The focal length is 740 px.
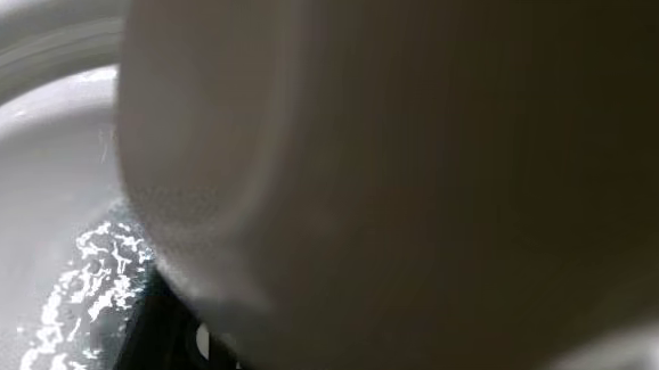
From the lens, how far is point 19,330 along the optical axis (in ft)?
1.012

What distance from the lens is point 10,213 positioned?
0.935 ft

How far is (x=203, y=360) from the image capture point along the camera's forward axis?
93 mm

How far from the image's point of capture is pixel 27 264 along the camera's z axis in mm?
305

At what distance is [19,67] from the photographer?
240 millimetres

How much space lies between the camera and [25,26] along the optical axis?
0.220 m

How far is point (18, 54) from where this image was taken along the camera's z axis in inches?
9.10
